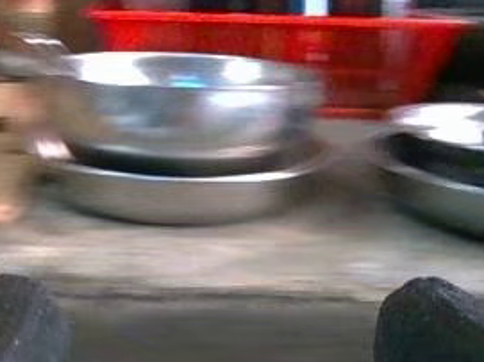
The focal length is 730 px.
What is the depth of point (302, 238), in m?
0.331
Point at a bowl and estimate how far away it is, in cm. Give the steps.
Location: (147, 113)
Opposite edges: (47, 109), (312, 120)
Size in the image = √((312 − 47)² + (120 − 109)²) = 265 px
Actual size ≈ 12.7 cm
Distance from the camera = focal length × actual size / size in the image = 730 × 12.7 / 265 = 35.0 cm
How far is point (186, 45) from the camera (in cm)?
56.3
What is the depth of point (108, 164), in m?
0.335
